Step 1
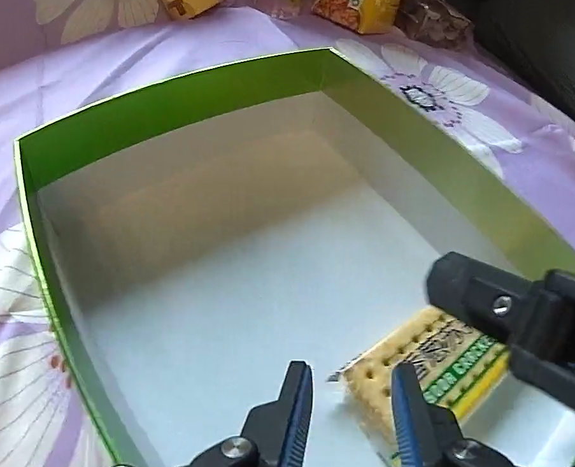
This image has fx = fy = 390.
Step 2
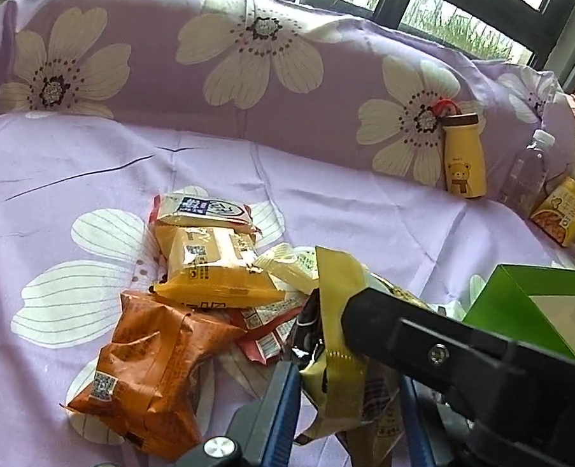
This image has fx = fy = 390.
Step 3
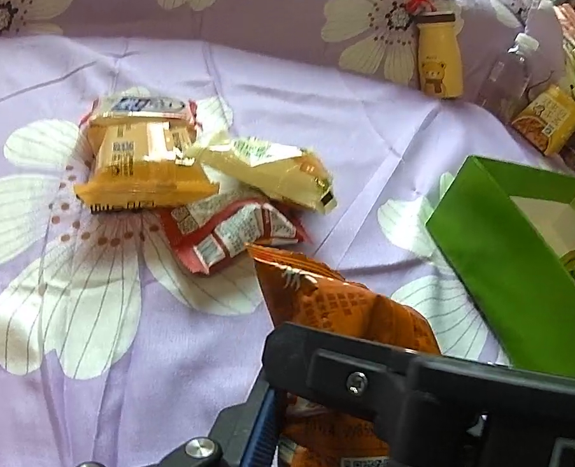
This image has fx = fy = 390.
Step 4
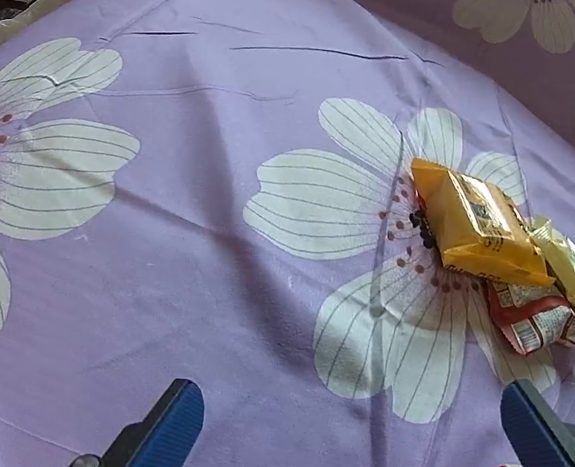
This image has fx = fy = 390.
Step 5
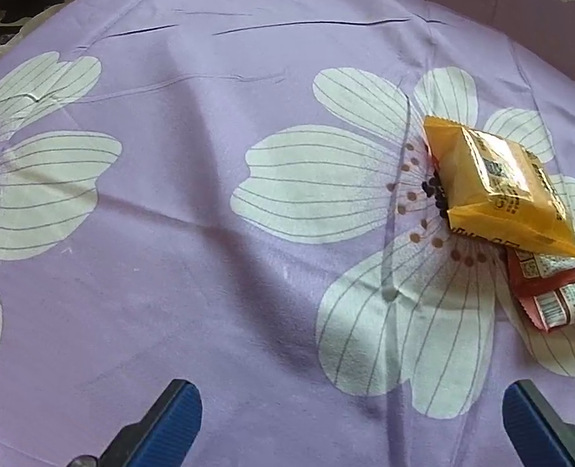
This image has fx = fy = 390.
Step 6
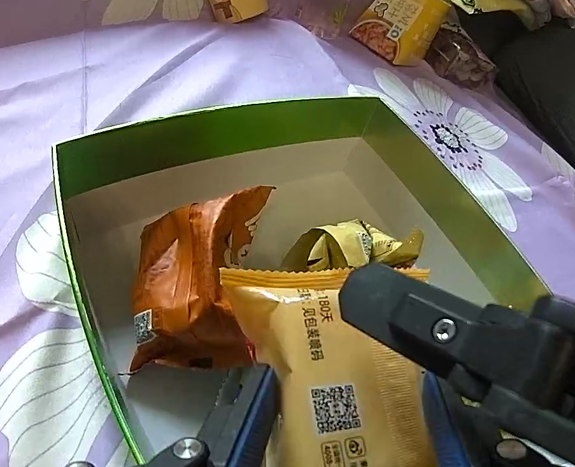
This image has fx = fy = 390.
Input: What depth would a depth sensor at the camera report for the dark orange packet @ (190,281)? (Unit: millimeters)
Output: 156 mm
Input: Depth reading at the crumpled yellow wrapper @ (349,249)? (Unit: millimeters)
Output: 171 mm
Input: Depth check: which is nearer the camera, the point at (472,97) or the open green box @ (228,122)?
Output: The open green box @ (228,122)
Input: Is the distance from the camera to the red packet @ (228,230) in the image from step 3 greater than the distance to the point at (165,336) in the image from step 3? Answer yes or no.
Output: Yes
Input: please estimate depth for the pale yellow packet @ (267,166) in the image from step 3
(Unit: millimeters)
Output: 233 mm
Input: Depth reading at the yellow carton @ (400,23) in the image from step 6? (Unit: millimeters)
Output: 441 mm
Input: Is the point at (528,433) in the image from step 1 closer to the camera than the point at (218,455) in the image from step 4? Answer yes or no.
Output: No
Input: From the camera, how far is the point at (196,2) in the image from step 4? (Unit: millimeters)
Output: 295 mm
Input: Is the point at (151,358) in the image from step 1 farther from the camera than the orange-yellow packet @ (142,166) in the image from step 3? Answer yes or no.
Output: No
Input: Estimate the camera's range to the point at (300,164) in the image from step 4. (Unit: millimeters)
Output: 227 mm
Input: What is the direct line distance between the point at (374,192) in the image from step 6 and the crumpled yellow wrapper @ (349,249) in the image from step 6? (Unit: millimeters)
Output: 112 mm
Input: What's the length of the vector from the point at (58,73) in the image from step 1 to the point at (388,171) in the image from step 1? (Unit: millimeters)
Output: 327 mm
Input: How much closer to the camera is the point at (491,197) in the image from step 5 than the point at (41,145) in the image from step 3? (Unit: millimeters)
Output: 82 mm
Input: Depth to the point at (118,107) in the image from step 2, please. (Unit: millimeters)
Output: 511 mm
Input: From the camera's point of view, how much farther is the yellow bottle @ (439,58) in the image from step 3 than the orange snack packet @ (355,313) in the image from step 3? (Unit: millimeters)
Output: 403 mm
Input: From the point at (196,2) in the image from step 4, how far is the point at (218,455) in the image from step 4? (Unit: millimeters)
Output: 333 mm
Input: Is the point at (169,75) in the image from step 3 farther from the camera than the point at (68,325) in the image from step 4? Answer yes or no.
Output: Yes
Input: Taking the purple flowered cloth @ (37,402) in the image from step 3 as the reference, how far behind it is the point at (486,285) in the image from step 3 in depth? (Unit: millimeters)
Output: 97 mm
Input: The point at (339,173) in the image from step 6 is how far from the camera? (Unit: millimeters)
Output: 288 mm
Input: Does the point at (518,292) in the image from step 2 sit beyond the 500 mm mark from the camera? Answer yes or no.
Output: No
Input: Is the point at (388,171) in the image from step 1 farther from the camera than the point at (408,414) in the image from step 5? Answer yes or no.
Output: Yes
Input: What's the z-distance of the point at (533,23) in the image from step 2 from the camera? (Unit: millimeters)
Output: 1110 mm
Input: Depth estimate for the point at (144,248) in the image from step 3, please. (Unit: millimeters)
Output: 214 mm
